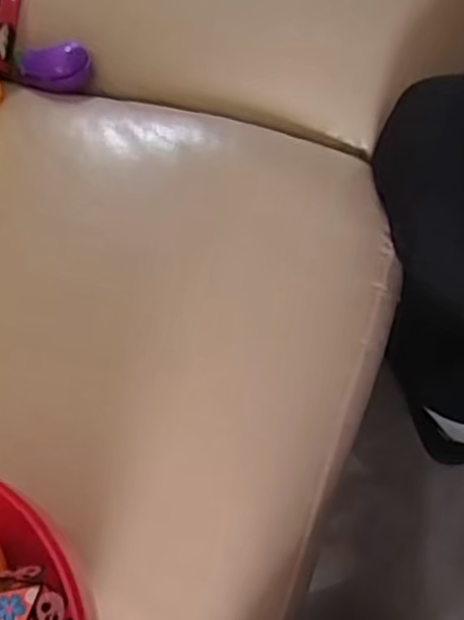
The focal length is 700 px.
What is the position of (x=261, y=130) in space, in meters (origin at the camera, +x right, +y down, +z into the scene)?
(0.023, -0.142, 0.586)

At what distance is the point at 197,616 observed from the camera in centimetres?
44.2

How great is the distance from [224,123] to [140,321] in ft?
0.585

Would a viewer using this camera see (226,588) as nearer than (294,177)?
Yes

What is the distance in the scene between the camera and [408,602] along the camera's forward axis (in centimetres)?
85.6

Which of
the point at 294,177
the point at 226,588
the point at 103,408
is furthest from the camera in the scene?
the point at 294,177

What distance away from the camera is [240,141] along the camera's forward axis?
58.1 centimetres

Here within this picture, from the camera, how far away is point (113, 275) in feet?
1.784

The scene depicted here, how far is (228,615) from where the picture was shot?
44.9cm

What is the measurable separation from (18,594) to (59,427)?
0.151 metres

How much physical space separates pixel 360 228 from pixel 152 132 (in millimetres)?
184

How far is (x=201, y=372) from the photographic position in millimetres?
526

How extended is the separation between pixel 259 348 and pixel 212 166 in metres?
0.150

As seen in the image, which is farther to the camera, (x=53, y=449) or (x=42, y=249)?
(x=42, y=249)

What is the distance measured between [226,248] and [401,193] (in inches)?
5.70

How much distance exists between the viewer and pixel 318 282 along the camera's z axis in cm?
54.7

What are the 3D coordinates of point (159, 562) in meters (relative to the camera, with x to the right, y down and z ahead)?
(-0.049, 0.170, 0.449)

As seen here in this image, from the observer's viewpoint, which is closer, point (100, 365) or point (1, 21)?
point (100, 365)

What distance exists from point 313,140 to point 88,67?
0.654ft

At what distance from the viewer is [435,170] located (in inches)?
21.92

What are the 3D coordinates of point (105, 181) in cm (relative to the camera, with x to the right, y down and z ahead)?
(-10.0, -9.9, 56.3)

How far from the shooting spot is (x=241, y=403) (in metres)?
0.513

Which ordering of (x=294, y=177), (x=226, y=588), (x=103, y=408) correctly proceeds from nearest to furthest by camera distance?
(x=226, y=588) → (x=103, y=408) → (x=294, y=177)
